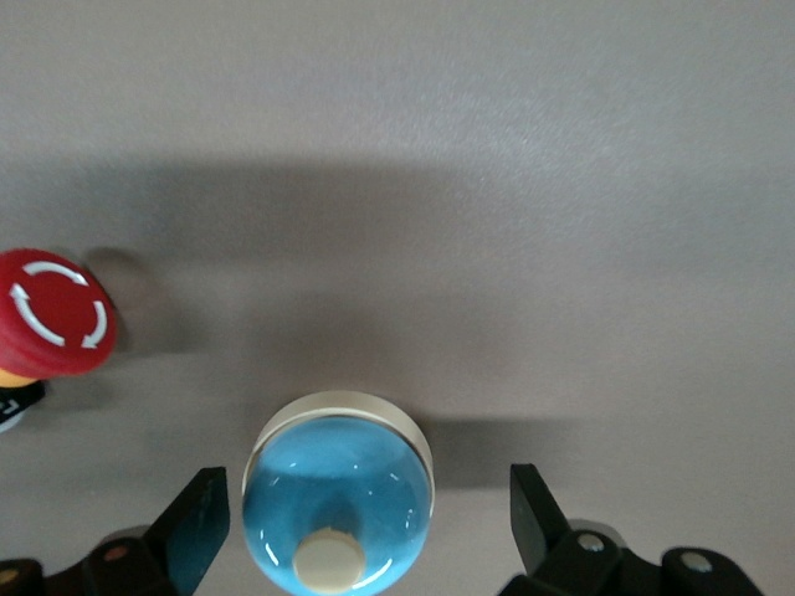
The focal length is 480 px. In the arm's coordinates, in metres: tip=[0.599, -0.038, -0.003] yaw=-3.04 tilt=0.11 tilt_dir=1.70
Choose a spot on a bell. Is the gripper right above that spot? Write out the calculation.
Bell: at (339, 502)
Spot straight below the gripper: (368, 474)
Gap right in the image ≈ -0.006 m
Gap up in the image ≈ 0.011 m, ignoring height (the point only appears below the landing spot because of the viewpoint)
Image right, in the arm's axes = (cos(yaw), sin(yaw)) = (cos(-3.04), sin(-3.04)) = (-0.995, -0.101)
Image up, in the arm's axes = (-sin(yaw), cos(yaw)) = (0.101, -0.995)
Move = gap right × image right + gap up × image up = -0.006 × (-0.995, -0.101) + 0.011 × (0.101, -0.995) = (0.007, -0.010) m
Goal = tip + move = (0.599, -0.038) + (0.007, -0.010) = (0.606, -0.048) m
Distance to move = √(0.007² + (-0.010)²) = 0.012 m
Lined up (within 0.02 m)? 0.012 < 0.02, so yes
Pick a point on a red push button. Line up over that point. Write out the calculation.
Red push button: at (51, 312)
Spot straight below the gripper: (368, 474)
Gap right in the image ≈ -0.084 m
Gap up in the image ≈ 0.064 m
Image right, in the arm's axes = (cos(yaw), sin(yaw)) = (cos(-3.04), sin(-3.04)) = (-0.995, -0.101)
Image up, in the arm's axes = (-sin(yaw), cos(yaw)) = (0.101, -0.995)
Move = gap right × image right + gap up × image up = -0.084 × (-0.995, -0.101) + 0.064 × (0.101, -0.995) = (0.090, -0.055) m
Goal = tip + move = (0.599, -0.038) + (0.090, -0.055) = (0.689, -0.093) m
Distance to move = √(0.090² + (-0.055)²) = 0.105 m
Lined up already (within 0.02 m)? 0.105 ≥ 0.02, so no
